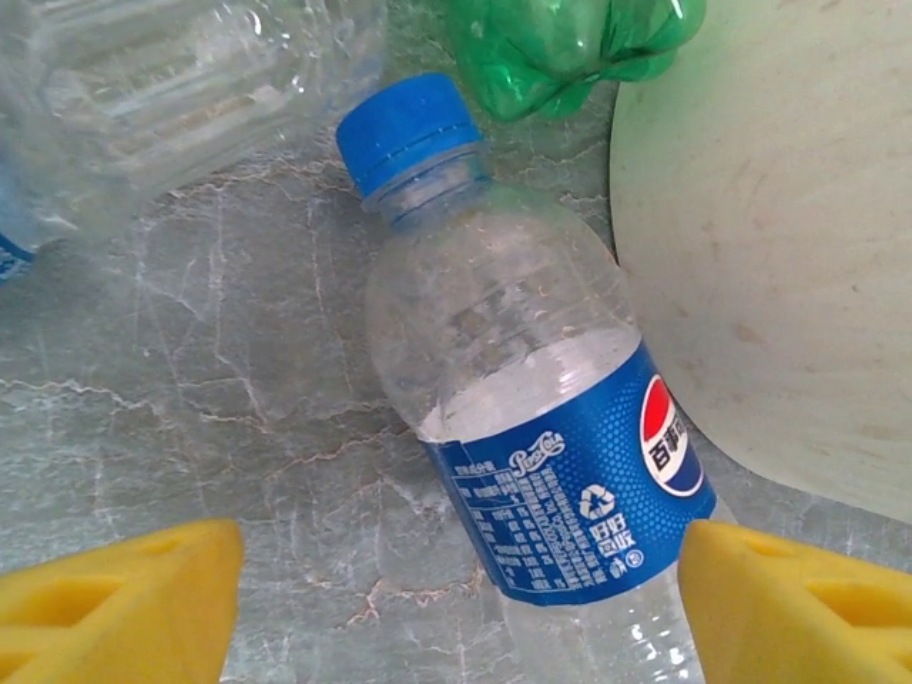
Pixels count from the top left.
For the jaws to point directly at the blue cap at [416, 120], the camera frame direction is up.
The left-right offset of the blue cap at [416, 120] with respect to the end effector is 0.4 inches left.
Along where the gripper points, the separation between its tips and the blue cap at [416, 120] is 2.1 inches.
